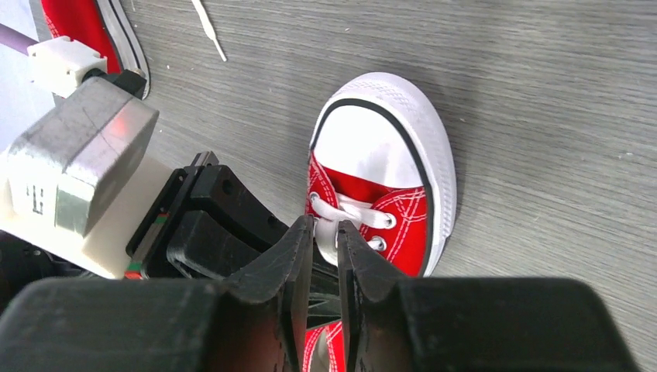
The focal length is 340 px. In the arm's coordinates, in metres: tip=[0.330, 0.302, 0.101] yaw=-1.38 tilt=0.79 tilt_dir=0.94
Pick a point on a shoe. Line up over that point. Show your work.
Shoe: pixel (382, 176)
Spot straight below the gripper: (370, 196)
Offset right in the picture ≈ 0.007 m
Offset up in the picture ≈ 0.014 m
Picture right, in the arm's axes = (cos(yaw), sin(yaw)) = (cos(-1.38), sin(-1.38)) = (0.190, -0.982)
Picture up, in the arm's axes = (-sin(yaw), cos(yaw)) = (0.982, 0.190)
Move = offset right × picture right + offset up × picture up = 0.007 × (0.190, -0.982) + 0.014 × (0.982, 0.190) = (0.015, -0.004) m
New position = tip + move = (0.330, 0.302) + (0.015, -0.004) = (0.345, 0.298) m
Distance to move = √(0.015² + (-0.004)²) = 0.016 m
Already lined up (within 0.02 m)? 0.016 < 0.02, so yes
